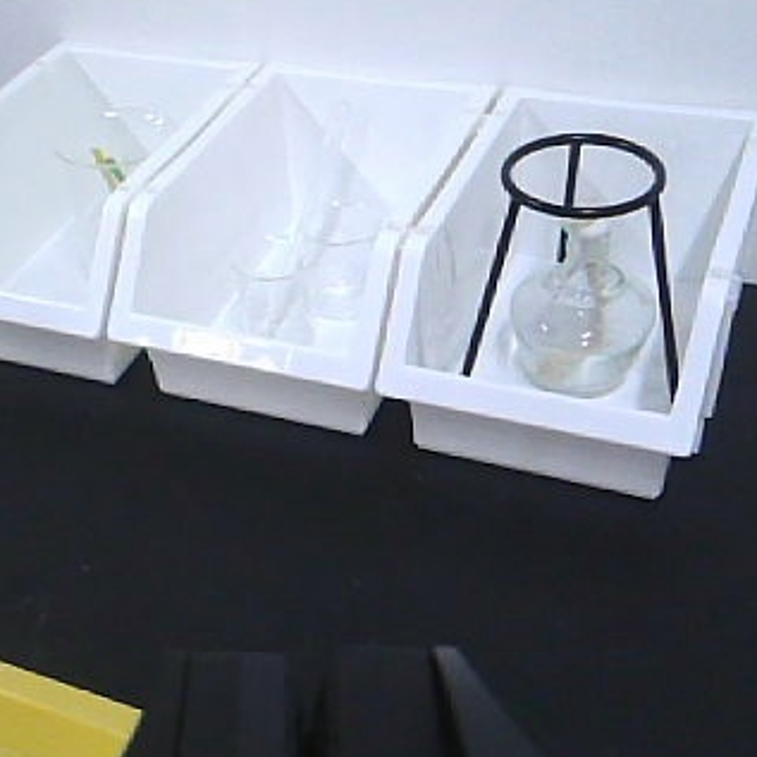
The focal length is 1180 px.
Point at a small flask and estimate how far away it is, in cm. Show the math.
Position in the image: (581, 318)
Edges: (533, 274), (637, 352)
Apparent size = √((637 - 533)² + (352 - 274)²) = 130 px
True size ≈ 7.1 cm
Distance = focal length · true size / apparent size = 1180 · 7.1 / 130 = 64.4 cm
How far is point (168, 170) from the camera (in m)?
0.673
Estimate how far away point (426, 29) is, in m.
0.717
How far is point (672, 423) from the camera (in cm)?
54.5
